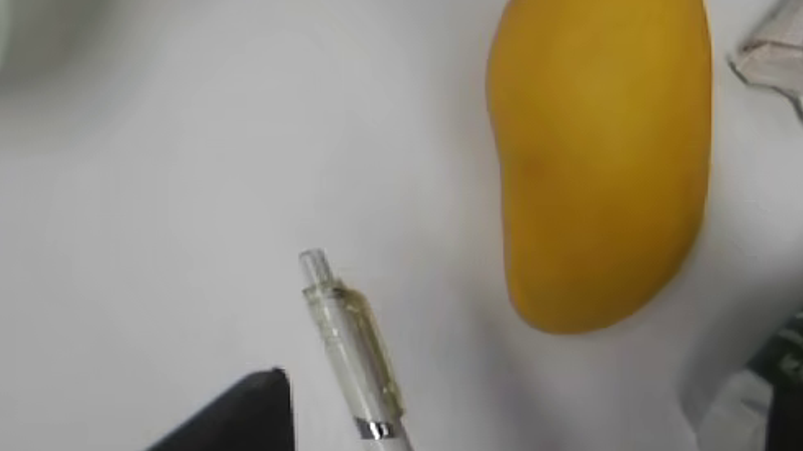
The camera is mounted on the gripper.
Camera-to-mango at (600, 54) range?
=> 0.206 meters.
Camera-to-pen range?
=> 0.248 meters.
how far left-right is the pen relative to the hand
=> Left: 0.054 meters.
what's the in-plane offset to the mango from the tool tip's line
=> Right: 0.021 meters; up: 0.036 meters.
